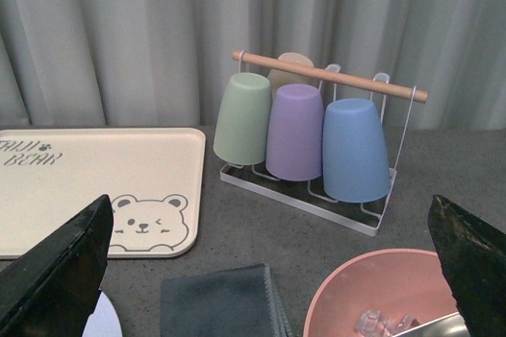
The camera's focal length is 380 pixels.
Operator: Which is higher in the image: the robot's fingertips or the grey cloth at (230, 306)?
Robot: The robot's fingertips
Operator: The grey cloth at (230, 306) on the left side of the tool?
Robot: Yes
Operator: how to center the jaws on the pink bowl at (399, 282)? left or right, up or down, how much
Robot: 14.1 cm to the right and 22.7 cm down
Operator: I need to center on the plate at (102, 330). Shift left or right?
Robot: Left
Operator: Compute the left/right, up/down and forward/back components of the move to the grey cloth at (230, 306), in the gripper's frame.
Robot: 1.0 cm to the left, 28.2 cm down and 15.9 cm forward
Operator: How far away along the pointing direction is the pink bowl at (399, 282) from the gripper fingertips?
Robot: Roughly 14.5 cm
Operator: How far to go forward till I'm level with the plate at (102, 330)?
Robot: Roughly 12.5 cm
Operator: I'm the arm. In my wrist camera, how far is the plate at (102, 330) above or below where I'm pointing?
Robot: 26.8 cm down
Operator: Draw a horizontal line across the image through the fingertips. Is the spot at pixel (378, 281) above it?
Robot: No
